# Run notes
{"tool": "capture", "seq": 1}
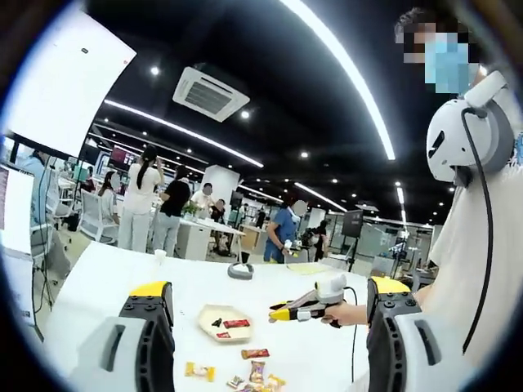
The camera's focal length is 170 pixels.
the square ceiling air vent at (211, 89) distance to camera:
1.75m
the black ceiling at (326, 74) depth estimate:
1.48m
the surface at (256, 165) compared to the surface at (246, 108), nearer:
the surface at (246, 108)
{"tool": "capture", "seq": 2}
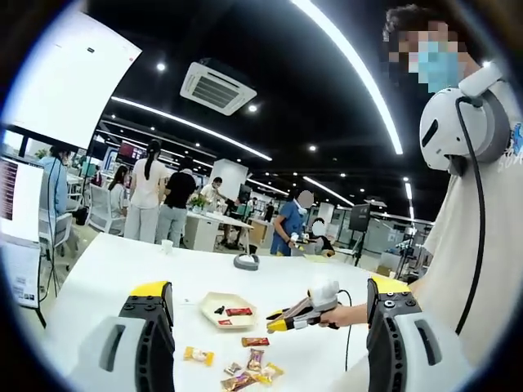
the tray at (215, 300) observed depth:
0.57m
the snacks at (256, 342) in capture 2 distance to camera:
0.39m
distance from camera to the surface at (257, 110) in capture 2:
2.76m
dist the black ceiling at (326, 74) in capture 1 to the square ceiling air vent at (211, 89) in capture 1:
1.38m
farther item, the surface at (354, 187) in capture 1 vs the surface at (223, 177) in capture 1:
the surface at (223, 177) in capture 1
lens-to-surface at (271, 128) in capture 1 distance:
3.03m
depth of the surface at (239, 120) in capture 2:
3.22m
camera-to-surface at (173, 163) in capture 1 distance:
5.64m
